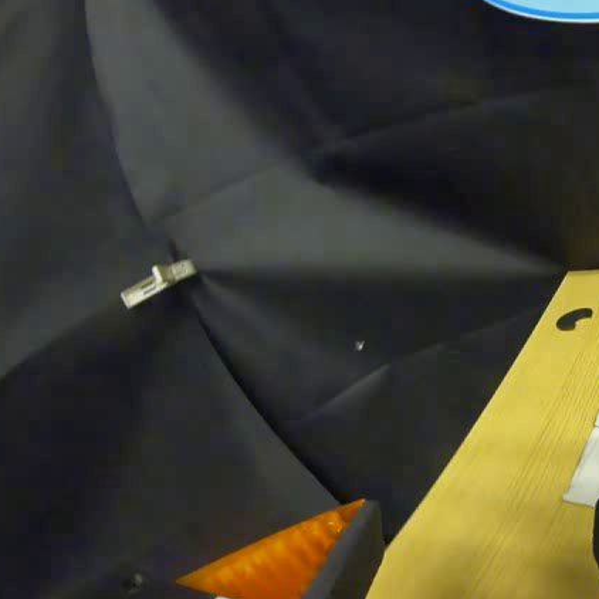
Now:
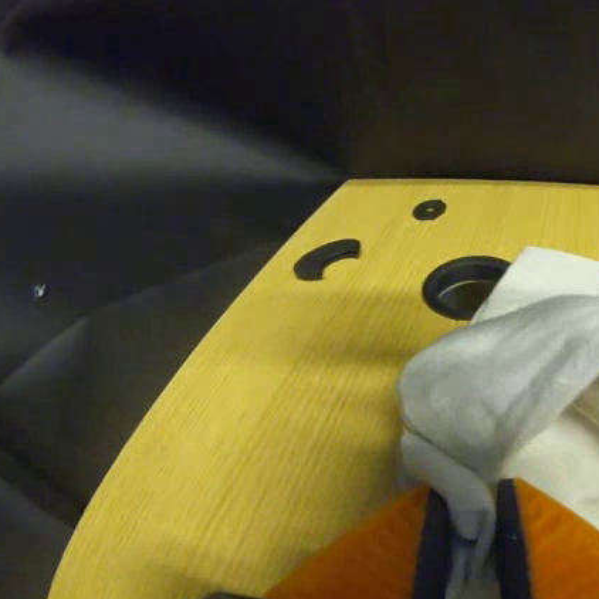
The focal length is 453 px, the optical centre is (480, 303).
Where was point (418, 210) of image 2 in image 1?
out of view
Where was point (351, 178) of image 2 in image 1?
[571, 270]
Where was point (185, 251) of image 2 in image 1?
[469, 319]
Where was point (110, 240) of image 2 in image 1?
[417, 312]
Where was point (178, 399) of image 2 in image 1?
[510, 387]
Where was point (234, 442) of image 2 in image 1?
[550, 399]
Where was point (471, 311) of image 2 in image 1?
out of view
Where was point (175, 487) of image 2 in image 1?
[520, 421]
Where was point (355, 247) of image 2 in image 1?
[588, 312]
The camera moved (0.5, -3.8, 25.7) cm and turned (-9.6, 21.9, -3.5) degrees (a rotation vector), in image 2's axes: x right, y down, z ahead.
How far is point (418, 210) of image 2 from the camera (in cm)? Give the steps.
Match in image 1: out of view, so can't triangulate
Depth by eye ≈ 31.9 cm
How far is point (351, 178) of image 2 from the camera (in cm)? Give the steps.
Match in image 1: (571, 270)
Lens distortion: too large to triangulate
Depth by eye ≈ 35.6 cm
